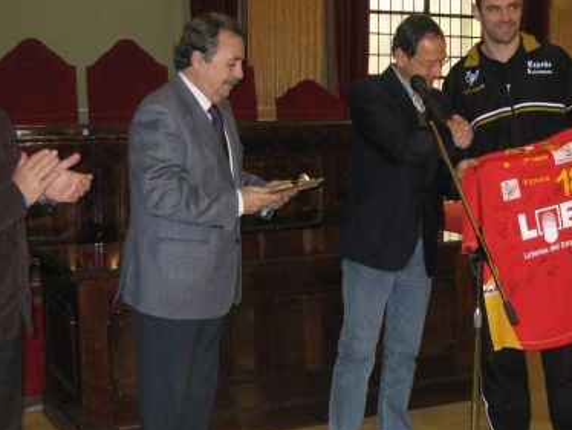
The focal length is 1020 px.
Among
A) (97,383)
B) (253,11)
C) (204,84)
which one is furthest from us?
(253,11)

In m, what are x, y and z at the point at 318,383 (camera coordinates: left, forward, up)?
(-0.14, 4.19, -0.70)

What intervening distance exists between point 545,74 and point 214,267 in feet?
4.33

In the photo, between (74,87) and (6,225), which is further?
(74,87)

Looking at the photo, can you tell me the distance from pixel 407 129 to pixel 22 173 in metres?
1.22

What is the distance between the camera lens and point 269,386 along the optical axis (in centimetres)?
411

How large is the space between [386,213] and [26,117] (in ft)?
12.6

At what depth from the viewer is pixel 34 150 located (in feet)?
17.8

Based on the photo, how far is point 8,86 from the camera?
6.74m

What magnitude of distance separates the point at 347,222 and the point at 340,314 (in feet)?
3.12

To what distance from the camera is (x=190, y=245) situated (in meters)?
2.97

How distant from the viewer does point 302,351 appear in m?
4.16

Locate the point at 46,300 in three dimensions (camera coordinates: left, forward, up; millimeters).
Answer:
(1007, 4371, -363)

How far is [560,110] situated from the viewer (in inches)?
135

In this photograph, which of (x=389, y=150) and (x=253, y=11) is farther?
(x=253, y=11)

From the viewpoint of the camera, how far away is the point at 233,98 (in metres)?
7.55

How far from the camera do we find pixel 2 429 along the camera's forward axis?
2811 millimetres

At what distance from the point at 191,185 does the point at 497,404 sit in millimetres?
1482

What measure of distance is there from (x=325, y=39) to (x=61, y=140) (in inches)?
165

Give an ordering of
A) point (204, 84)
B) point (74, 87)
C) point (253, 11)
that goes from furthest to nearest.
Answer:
point (253, 11), point (74, 87), point (204, 84)

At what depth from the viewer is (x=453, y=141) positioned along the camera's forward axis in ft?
10.1

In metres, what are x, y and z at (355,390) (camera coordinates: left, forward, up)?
(-0.24, 3.45, -0.60)

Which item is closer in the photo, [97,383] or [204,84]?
[204,84]
